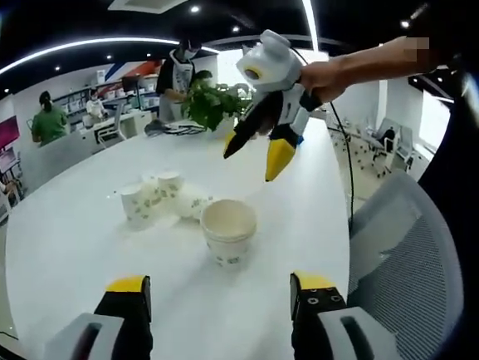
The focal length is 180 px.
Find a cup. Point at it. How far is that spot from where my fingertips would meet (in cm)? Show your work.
Where the fingertips would meet: at (214, 264), depth ≈ 12.4 cm
Cup: at (228, 222), depth ≈ 23.9 cm
Ahead = object depth - fingertip depth = 23.9 - 12.4 = 11.5 cm
Right of the fingertips ≈ 1.7 cm
Down from the fingertips ≈ -1.5 cm
Distance = √(ahead² + right² + down²) = √(11.5² + 1.7² + (-1.5)²) = 11.7 cm
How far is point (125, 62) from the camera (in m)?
3.706
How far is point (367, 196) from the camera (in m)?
1.801
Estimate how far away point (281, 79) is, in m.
0.175
